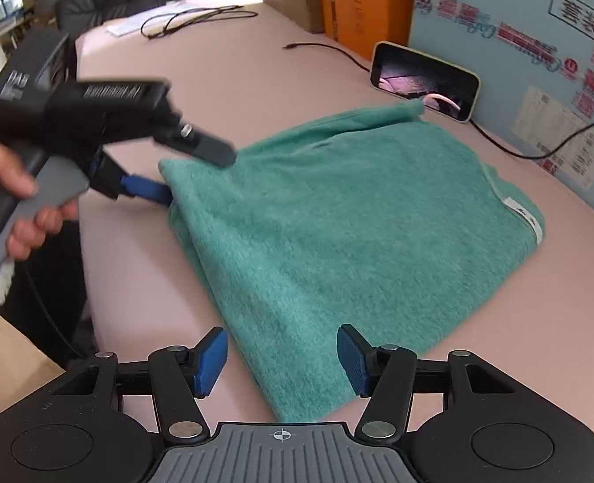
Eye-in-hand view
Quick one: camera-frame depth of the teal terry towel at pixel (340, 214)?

roughly 26.1cm

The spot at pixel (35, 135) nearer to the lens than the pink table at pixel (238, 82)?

yes

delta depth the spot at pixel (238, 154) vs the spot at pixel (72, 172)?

roughly 14.2cm

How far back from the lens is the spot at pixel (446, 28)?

roughly 32.1cm

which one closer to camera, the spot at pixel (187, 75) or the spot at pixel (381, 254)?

the spot at pixel (381, 254)

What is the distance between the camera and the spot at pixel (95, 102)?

roughly 14.3cm

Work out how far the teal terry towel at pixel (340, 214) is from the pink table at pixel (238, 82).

roughly 28.6cm

